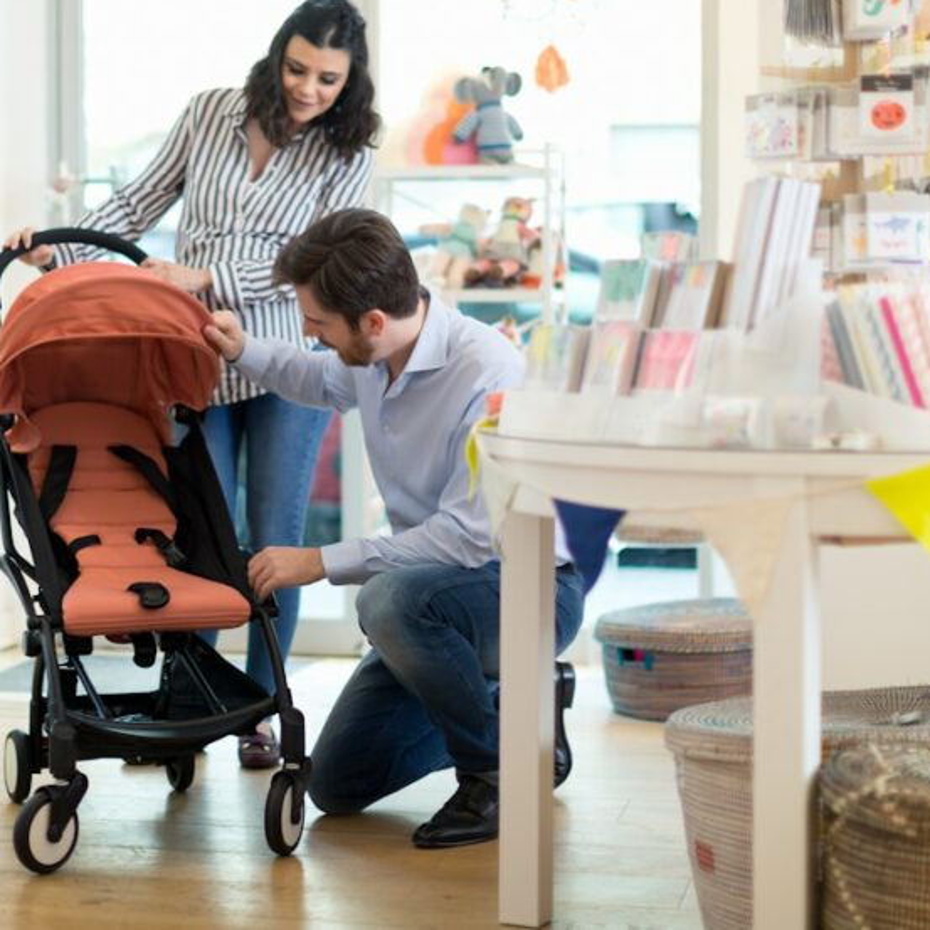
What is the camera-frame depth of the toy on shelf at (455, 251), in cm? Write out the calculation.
Edges: (460, 207), (460, 290)
Physical size parallel to the image plane ≈ 20.5 cm
Apparent size = 290 − 207 = 83 px
Focal length ≈ 1950 px
Depth = focal length × physical size ÷ apparent size = 1950 × 20.5 ÷ 83 = 481.6 cm
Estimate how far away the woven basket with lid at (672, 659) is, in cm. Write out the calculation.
Edges: (594, 637), (752, 637)
Physical size parallel to the image plane ≈ 33.0 cm
Apparent size = 752 − 594 = 158 px
Depth = focal length × physical size ÷ apparent size = 1950 × 33.0 ÷ 158 = 407.3 cm
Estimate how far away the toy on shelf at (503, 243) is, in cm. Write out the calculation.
Edges: (509, 197), (509, 288)
Physical size parallel to the image plane ≈ 22.2 cm
Apparent size = 288 − 197 = 91 px
Depth = focal length × physical size ÷ apparent size = 1950 × 22.2 ÷ 91 = 475.7 cm
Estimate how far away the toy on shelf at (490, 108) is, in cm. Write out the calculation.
Edges: (487, 66), (487, 163)
Physical size parallel to the image plane ≈ 24.2 cm
Apparent size = 163 − 66 = 97 px
Depth = focal length × physical size ÷ apparent size = 1950 × 24.2 ÷ 97 = 486.5 cm
